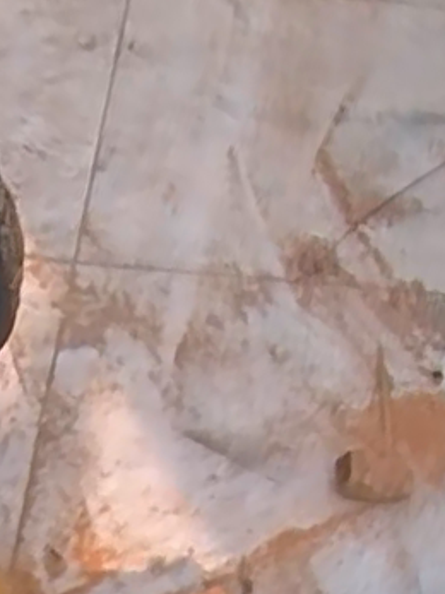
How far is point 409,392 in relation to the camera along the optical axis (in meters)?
0.754

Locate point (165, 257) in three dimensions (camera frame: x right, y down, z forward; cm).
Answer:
(-4.8, -3.3, 83.1)

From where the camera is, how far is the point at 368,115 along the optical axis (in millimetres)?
961

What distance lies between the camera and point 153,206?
0.872m

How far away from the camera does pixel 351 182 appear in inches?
35.52

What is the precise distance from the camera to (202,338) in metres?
0.778

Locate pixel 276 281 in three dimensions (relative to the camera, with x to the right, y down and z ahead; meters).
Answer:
(0.046, -0.012, 0.823)

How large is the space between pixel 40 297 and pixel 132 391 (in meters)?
0.111

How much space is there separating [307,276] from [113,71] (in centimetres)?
32.2

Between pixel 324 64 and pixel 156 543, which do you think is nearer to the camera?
pixel 156 543

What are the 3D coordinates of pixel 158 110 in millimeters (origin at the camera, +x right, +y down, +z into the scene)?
(-61, -178, 954)

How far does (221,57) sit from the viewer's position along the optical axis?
101.6cm

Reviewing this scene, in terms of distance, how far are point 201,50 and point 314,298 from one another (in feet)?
1.012

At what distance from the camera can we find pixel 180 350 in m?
0.770

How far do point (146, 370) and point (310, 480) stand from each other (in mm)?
153

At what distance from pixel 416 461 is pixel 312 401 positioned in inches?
3.65

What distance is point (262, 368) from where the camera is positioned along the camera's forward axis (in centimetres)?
76.6

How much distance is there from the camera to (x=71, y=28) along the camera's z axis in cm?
103.2

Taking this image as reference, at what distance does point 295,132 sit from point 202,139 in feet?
0.296
